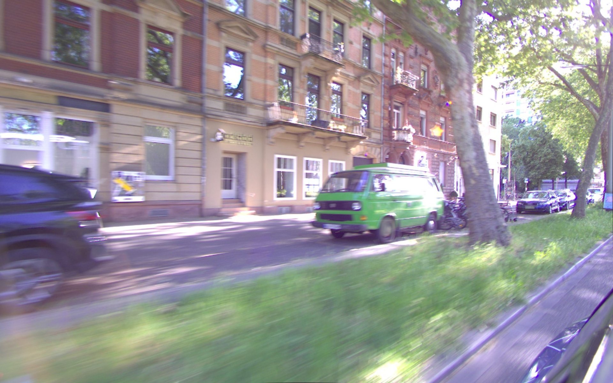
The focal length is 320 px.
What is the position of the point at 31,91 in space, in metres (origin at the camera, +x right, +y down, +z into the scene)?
(-8.28, -2.84, 9.68)

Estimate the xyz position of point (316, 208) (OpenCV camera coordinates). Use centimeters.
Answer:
(39, 53, 847)

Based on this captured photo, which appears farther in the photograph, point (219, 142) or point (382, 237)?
point (219, 142)

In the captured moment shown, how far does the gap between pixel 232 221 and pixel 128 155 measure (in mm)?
4272

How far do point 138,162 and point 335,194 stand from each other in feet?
25.3

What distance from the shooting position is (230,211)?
13735 mm

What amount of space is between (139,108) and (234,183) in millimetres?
5368

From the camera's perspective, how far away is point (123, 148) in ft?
36.6

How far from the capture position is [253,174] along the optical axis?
48.7ft

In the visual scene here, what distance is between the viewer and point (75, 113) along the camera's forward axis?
1036cm

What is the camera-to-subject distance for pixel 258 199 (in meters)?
15.0

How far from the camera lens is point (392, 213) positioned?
8162 millimetres

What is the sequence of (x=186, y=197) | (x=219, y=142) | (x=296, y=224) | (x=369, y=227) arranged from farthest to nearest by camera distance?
(x=219, y=142), (x=186, y=197), (x=296, y=224), (x=369, y=227)

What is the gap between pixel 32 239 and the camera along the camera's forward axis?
3739mm

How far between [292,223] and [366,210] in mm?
4750

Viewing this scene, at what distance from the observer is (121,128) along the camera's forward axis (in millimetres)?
11110

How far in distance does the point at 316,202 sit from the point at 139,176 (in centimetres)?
680

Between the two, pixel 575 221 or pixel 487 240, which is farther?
pixel 575 221

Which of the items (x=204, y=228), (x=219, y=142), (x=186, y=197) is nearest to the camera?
(x=204, y=228)

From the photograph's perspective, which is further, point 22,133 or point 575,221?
point 22,133

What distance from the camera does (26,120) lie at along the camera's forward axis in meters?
9.73

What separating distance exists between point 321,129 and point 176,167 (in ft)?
23.7

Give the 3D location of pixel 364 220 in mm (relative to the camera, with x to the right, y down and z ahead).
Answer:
(1447, 731, 7411)
